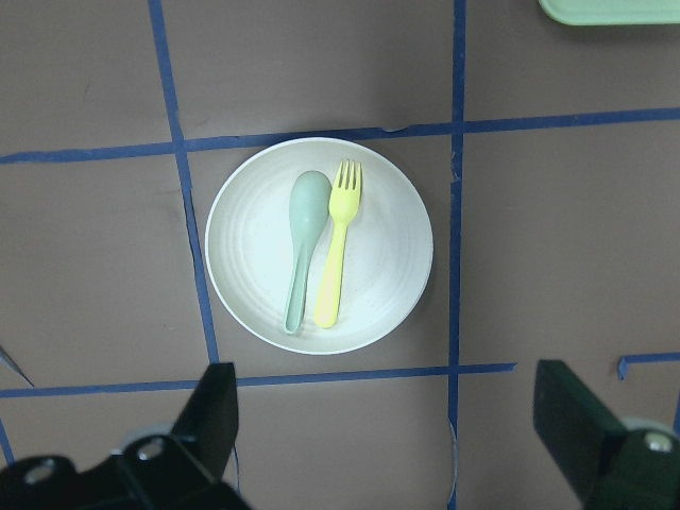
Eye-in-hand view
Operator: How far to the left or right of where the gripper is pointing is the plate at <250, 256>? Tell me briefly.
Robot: 11.0 centimeters left or so.
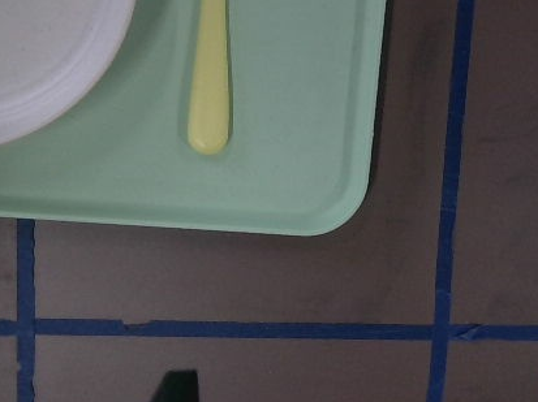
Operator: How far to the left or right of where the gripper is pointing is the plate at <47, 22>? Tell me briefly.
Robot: 16.3 centimeters left or so.
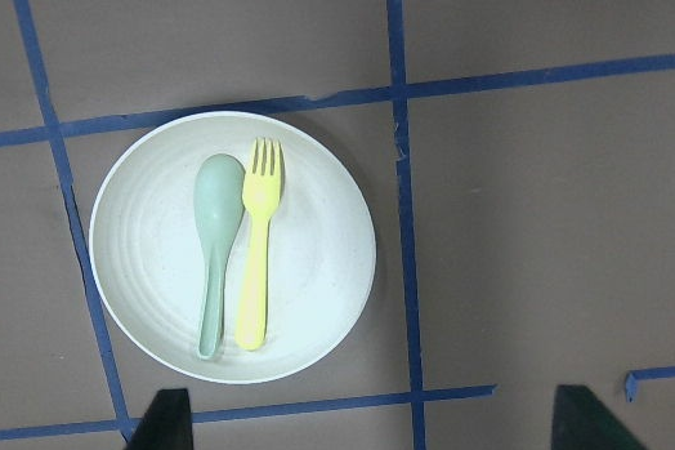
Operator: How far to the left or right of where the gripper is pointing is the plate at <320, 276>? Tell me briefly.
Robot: 2.3 centimeters left or so.
